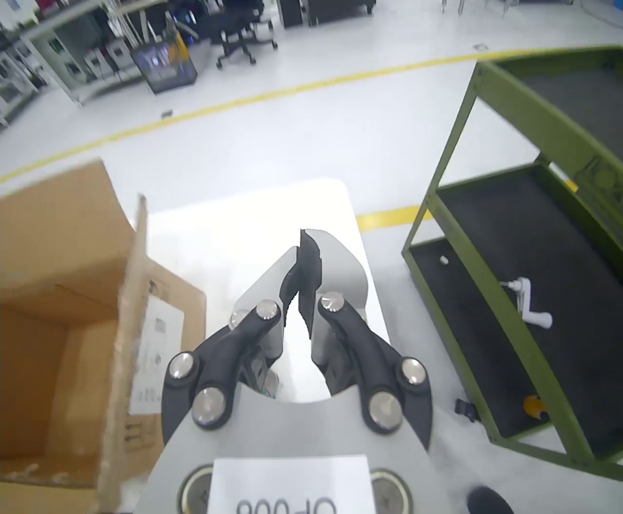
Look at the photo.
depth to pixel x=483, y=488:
0.6 metres.
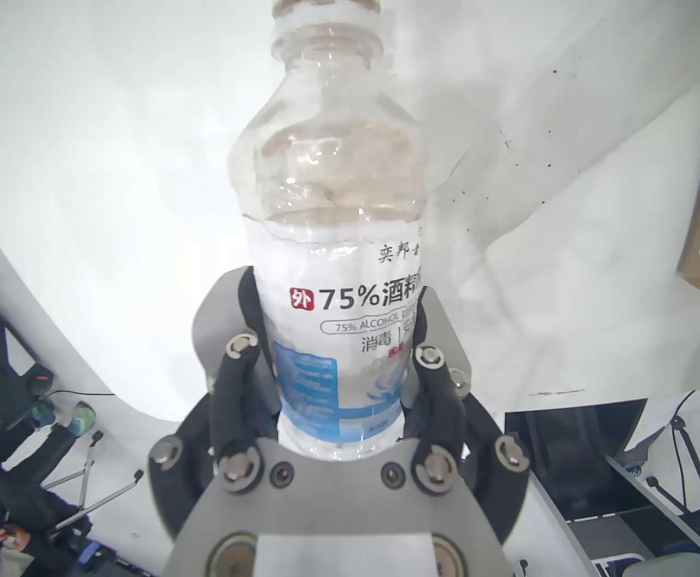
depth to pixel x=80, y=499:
1.4 metres.
